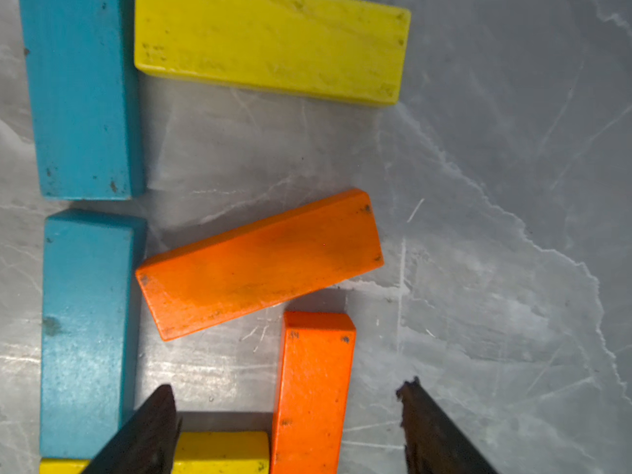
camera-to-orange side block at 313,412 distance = 14 centimetres
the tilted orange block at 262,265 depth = 12 centimetres
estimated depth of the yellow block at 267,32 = 11 centimetres
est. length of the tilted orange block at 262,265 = 9 centimetres
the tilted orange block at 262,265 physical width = 3 centimetres
